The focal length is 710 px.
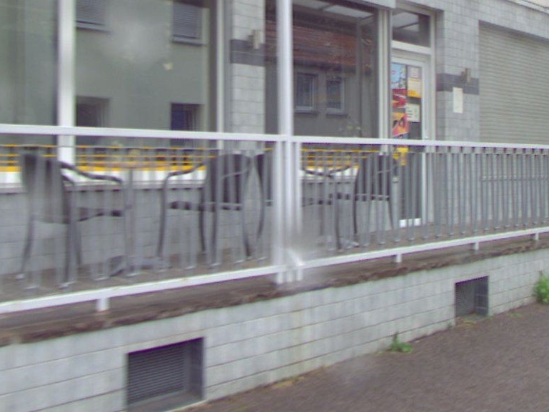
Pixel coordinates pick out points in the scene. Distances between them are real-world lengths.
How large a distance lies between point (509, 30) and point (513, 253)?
14.5 ft

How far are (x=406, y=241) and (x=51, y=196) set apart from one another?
10.8 feet

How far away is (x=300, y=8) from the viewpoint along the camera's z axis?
8.82 meters

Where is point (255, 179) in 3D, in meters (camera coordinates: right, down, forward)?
(-0.12, -0.16, 4.44)

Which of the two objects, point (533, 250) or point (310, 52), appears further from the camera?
point (310, 52)

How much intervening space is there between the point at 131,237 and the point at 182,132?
169 cm

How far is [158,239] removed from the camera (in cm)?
555

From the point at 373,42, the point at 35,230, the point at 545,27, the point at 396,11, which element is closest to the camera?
the point at 35,230

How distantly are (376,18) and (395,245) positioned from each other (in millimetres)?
2894

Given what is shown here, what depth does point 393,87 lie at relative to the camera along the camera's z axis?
8.05m

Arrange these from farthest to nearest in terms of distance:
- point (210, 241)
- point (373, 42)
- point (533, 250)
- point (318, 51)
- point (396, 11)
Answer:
point (396, 11) → point (318, 51) → point (373, 42) → point (533, 250) → point (210, 241)

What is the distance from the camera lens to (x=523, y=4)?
10.0 m

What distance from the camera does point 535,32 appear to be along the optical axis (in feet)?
34.5

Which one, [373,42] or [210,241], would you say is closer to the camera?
[210,241]

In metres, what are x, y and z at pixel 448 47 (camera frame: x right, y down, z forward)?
(2.10, -1.86, 8.69)

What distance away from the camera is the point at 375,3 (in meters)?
7.79

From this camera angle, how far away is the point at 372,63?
810cm

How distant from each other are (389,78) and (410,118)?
799 mm

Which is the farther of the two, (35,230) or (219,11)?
(219,11)

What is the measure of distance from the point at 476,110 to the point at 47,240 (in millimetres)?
6125

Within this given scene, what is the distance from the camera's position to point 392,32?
9.36m

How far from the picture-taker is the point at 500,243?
6713 millimetres

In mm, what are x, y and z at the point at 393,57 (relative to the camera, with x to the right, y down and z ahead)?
(1342, -1638, 8138)
